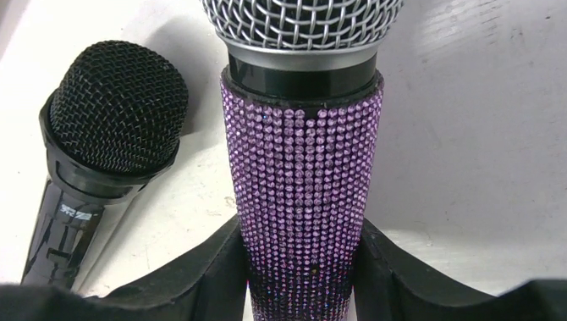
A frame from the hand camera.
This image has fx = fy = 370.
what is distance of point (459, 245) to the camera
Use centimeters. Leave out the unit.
14
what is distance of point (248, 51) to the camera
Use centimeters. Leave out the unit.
8
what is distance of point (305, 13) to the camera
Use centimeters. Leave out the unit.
7
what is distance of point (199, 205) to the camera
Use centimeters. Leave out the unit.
19
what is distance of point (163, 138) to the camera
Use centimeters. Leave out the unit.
14
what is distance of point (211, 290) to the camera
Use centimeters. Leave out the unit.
8
